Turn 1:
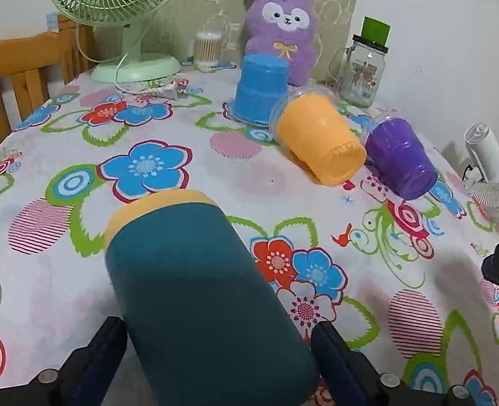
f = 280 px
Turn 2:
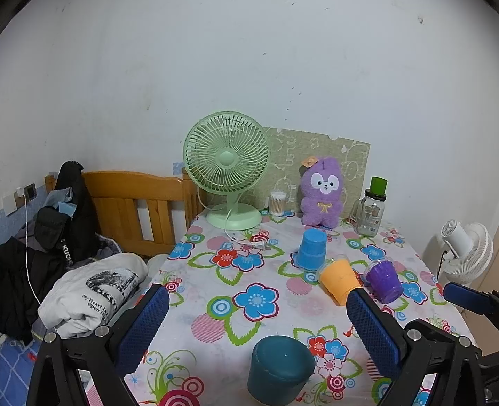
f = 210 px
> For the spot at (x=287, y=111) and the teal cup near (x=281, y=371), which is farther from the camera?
Farther: the spot at (x=287, y=111)
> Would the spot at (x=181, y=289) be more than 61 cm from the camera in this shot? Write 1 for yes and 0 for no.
0
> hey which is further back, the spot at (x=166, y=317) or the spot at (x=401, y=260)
The spot at (x=401, y=260), it's more distant.
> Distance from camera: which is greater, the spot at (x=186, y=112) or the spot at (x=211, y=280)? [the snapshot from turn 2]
The spot at (x=186, y=112), by depth.
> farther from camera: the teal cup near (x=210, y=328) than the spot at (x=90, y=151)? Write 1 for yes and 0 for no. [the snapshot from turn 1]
0
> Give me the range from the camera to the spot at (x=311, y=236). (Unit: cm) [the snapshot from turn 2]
Close to 43.7 cm.
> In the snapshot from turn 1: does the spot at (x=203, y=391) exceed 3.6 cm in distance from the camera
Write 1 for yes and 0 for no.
1
